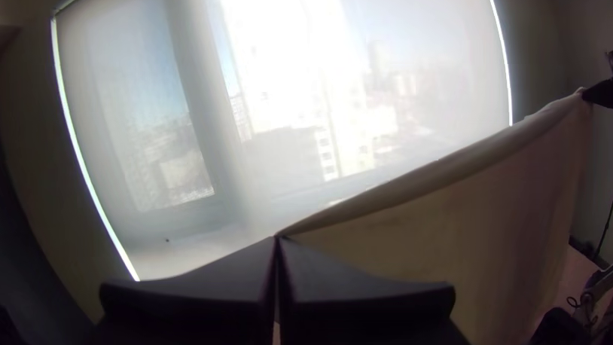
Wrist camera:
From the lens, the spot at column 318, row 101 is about 31.9 in away.
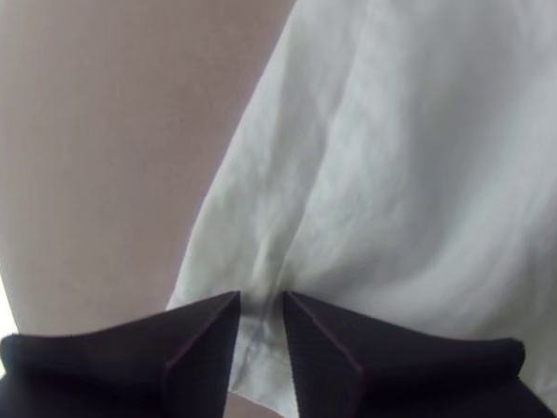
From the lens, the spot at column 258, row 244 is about 4.6 in away.
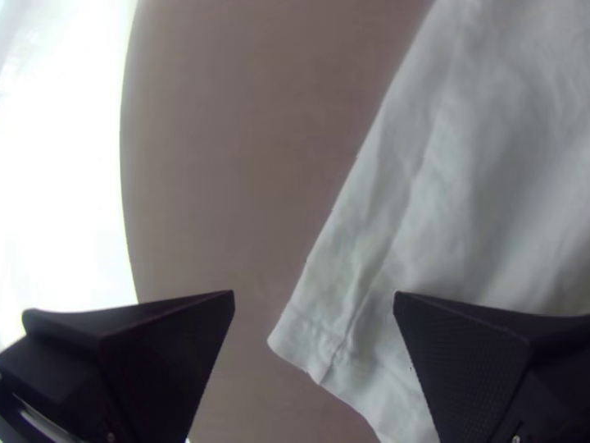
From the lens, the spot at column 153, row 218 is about 7.7 in away.
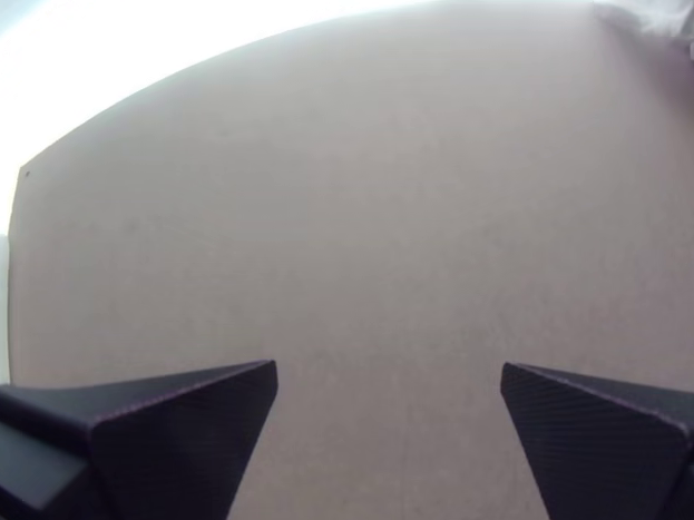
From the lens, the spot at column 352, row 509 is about 7.1 in away.
